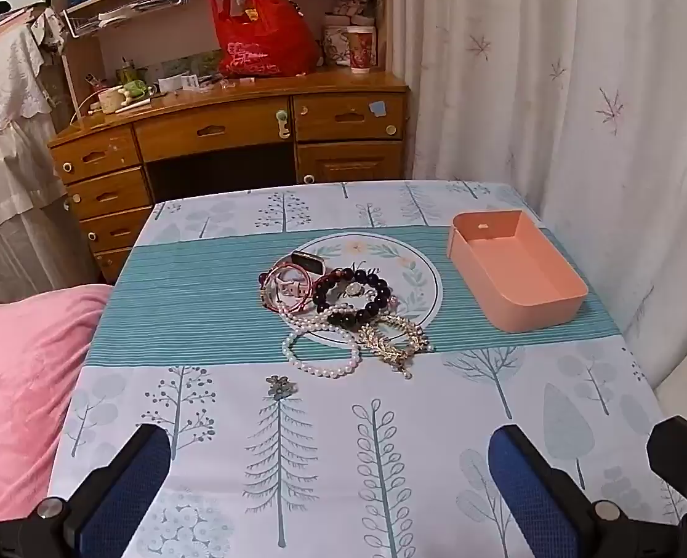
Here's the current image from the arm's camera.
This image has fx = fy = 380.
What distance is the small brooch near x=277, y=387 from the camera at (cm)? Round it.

35

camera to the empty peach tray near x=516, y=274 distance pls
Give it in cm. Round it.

47

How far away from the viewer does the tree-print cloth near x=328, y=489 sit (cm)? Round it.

27

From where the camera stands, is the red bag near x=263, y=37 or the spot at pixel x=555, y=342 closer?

spot at pixel x=555, y=342

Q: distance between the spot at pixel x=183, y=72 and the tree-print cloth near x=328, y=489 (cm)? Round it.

164

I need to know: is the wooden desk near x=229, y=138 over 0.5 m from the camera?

yes

